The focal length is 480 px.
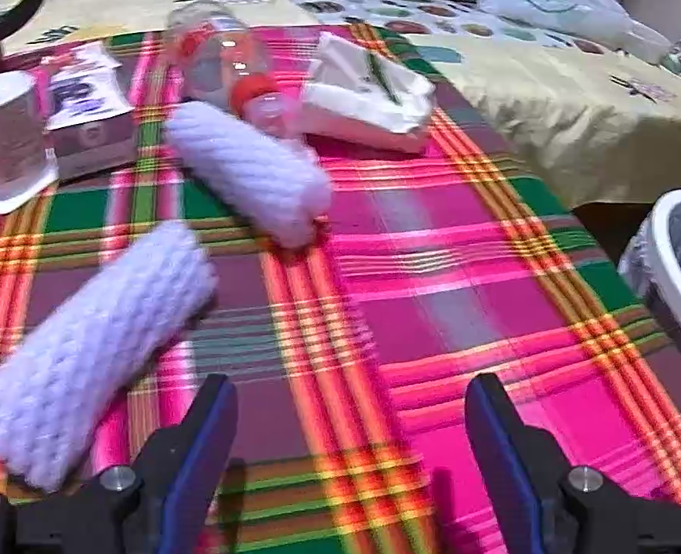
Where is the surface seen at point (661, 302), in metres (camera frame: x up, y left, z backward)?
(-0.017, -0.186, -0.237)

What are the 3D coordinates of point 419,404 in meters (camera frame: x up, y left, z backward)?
(-0.046, -0.028, -0.169)

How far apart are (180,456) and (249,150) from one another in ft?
0.514

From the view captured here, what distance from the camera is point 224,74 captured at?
10.52 inches

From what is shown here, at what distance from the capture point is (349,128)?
26.8 centimetres

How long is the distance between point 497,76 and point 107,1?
75.4 centimetres

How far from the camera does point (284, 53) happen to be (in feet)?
1.267

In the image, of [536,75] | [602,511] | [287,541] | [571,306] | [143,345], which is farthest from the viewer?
[536,75]

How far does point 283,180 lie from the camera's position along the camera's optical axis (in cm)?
19.8

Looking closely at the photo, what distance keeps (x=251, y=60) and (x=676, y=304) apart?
29.0 centimetres

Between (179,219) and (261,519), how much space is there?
0.149 m

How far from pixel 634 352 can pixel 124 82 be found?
38.6cm

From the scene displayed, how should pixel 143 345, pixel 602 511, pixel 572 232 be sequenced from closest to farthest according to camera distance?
pixel 602 511 → pixel 143 345 → pixel 572 232

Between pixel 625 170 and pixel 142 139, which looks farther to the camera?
pixel 625 170

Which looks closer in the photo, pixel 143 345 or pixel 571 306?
pixel 143 345

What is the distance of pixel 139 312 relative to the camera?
0.156 m

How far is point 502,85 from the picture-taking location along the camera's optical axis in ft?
2.029

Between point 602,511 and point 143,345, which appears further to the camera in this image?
point 143,345

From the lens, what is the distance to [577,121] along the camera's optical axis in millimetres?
640

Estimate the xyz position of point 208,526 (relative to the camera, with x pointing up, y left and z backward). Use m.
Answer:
(-0.076, 0.040, -0.130)

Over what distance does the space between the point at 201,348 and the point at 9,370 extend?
0.242ft

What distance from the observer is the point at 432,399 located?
0.171 metres

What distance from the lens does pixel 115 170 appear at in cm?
25.1
